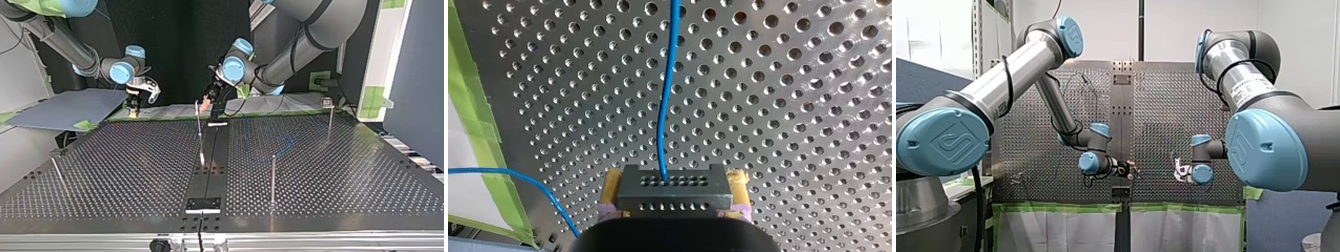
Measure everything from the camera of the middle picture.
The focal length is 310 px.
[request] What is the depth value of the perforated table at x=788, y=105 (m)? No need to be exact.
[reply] roughly 0.24 m
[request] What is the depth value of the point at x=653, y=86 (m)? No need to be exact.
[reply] roughly 0.26 m
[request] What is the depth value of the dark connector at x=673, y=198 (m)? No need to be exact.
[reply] roughly 0.11 m
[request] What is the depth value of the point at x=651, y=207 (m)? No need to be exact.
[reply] roughly 0.11 m
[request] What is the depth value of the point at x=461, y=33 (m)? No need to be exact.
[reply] roughly 0.26 m
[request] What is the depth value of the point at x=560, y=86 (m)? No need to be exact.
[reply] roughly 0.28 m
